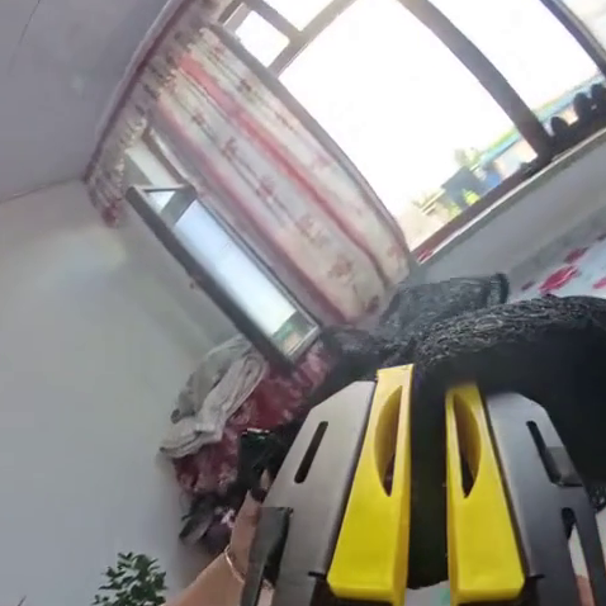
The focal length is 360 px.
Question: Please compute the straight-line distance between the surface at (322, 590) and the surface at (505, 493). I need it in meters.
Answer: 0.043 meters.

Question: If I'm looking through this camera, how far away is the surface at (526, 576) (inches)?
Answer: 1.6 inches.

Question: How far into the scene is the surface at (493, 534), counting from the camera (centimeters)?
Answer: 5.1 centimeters.

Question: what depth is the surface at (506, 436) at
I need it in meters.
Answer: 0.072 meters.

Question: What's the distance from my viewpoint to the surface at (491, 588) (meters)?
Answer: 0.042 meters.

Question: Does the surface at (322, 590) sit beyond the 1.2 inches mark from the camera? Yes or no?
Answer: Yes.

